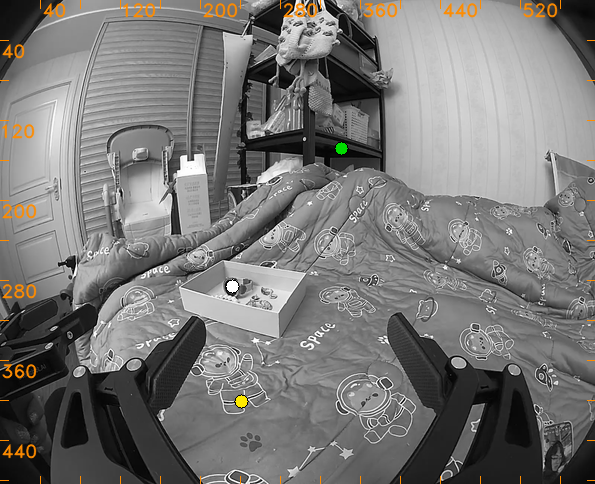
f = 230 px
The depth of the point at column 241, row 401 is 210mm.
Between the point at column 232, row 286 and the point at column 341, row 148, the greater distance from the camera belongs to the point at column 341, row 148.
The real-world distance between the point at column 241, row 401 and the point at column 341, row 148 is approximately 1134mm.
